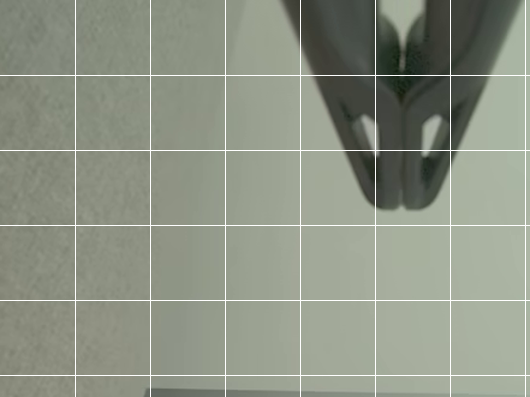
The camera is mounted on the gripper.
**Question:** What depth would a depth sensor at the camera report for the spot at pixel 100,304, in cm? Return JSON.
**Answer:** {"value_cm": 31.6}

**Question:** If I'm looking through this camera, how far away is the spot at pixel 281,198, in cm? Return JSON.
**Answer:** {"value_cm": 84.9}

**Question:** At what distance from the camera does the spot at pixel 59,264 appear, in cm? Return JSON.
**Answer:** {"value_cm": 27.8}

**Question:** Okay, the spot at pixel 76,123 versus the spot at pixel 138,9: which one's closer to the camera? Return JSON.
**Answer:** {"value": "spot at pixel 76,123"}

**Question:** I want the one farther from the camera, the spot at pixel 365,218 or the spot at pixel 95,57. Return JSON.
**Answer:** {"value": "spot at pixel 365,218"}

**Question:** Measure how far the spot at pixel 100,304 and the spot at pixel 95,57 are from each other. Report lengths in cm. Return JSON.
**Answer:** {"value_cm": 12.1}

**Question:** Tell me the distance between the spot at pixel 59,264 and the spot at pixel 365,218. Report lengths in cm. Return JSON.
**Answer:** {"value_cm": 56.7}

